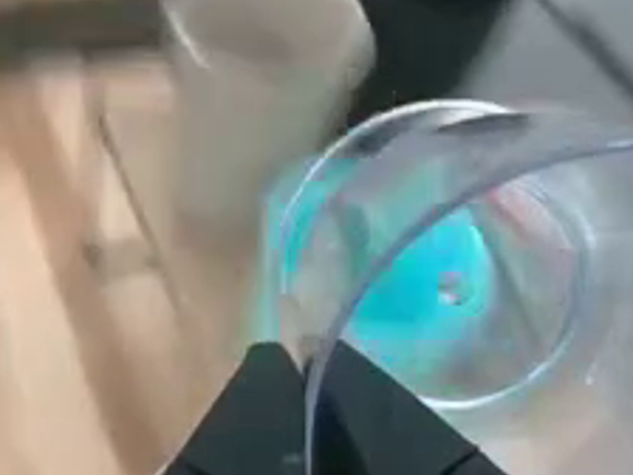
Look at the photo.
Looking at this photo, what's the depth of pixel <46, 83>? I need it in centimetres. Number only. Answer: 73.6
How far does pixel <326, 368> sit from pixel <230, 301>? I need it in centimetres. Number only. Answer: 35.6
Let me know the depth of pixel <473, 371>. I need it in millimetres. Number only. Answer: 204
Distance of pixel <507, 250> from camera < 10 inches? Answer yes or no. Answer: yes
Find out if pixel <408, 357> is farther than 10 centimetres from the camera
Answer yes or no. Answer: yes
